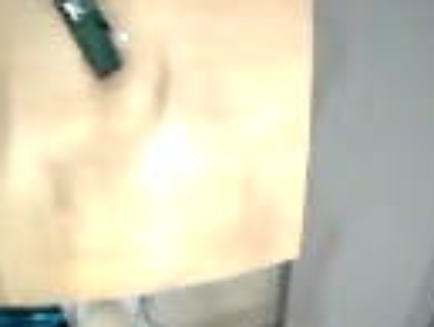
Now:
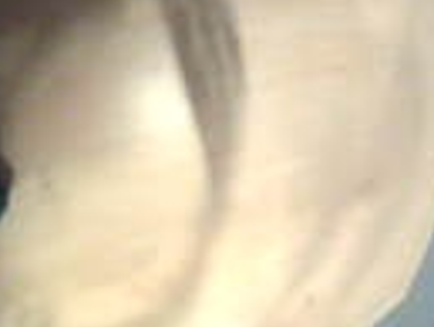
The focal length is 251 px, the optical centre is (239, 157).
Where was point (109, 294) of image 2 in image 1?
[128, 115]
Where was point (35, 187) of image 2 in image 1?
[128, 73]
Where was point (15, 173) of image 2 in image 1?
[124, 68]
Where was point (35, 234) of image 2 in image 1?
[120, 85]
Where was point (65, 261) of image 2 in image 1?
[123, 97]
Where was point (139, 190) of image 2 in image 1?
[151, 83]
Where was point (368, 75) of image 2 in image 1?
[223, 74]
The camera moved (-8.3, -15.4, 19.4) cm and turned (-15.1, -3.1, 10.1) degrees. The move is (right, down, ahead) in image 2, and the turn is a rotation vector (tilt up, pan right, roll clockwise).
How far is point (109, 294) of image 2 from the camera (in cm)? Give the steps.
In image 1: (128, 115)
Lens distortion: too large to triangulate
Depth by eye ≈ 8.1 cm
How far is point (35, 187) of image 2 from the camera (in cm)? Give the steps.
In image 1: (128, 73)
Lens distortion: too large to triangulate
Depth by eye ≈ 5.8 cm
